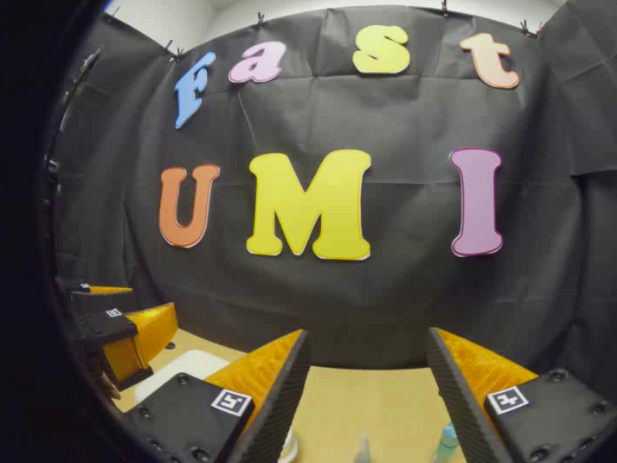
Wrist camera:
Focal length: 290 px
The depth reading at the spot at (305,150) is 76.2 cm.
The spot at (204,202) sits 84.7 cm from the camera.
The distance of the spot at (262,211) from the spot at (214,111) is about 43.8 cm.
